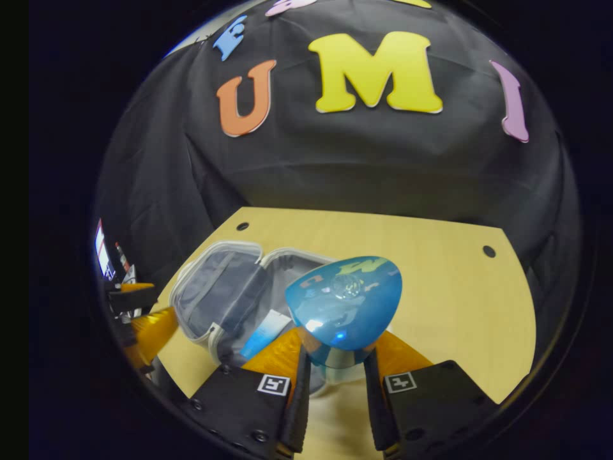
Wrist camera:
The camera is separated from the table located at 437,281 by 0.39 m.
Out of the spot at pixel 451,229 and the glossy blue cap located at 345,310, the one further from the camera is the spot at pixel 451,229.
The depth of the spot at pixel 420,218 minus the depth of the spot at pixel 337,289 comes out to 0.55 m.
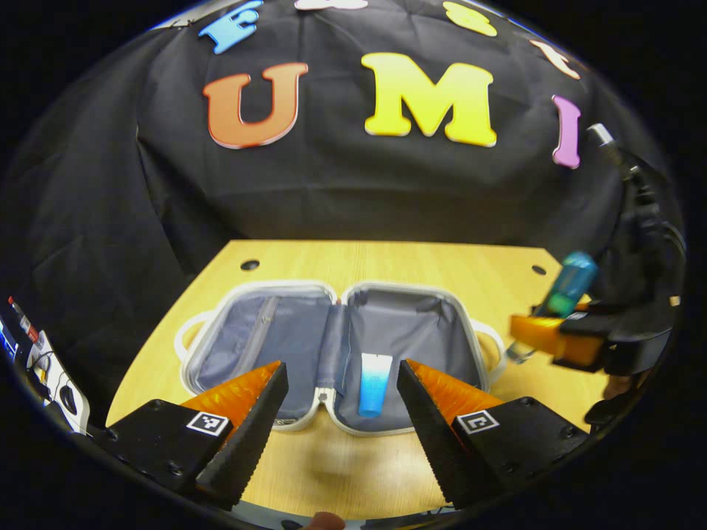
The camera is separated from the blue-and-white tube located at 374,383 by 0.28 m.
Out of the small white suitcase located at 260,346 and the wooden table located at 392,258, the one further from the camera is the wooden table.
The depth of the spot at pixel 186,378 minus the depth of the spot at pixel 447,380 comes out to 0.10 m.
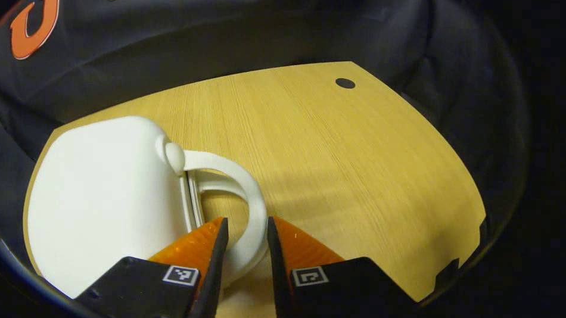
The camera is separated from the spot at pixel 367,243 by 0.22 m.
Out of the table located at 350,161 and the spot at pixel 246,178, the one further from the camera is the table located at 350,161.
The depth of the spot at pixel 210,55 minus the depth of the spot at pixel 368,242 comes out to 0.14 m.
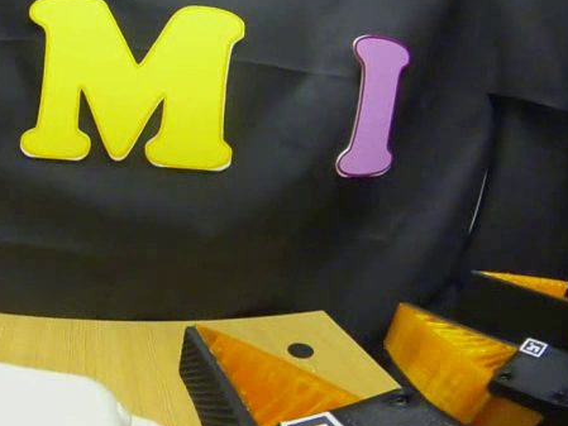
The camera is separated from the bench located at 96,335 by 0.61 m.
Out of the spot at pixel 128,343 and the spot at pixel 91,90, the one further from the camera is the spot at pixel 128,343.
The depth of the spot at pixel 378,157 minus the depth of the spot at pixel 124,355 comes out to 0.19 m.
